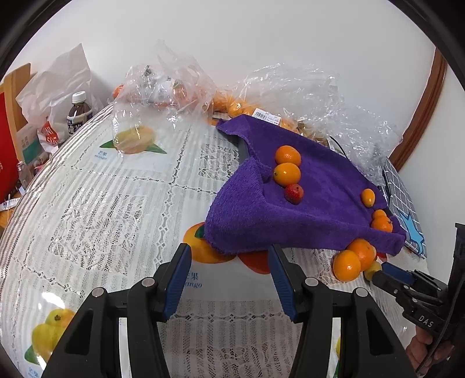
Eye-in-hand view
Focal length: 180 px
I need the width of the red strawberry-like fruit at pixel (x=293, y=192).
roughly 24 millimetres
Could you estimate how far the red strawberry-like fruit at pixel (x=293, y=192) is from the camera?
roughly 196 millimetres
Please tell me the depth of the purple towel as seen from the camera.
roughly 137 millimetres
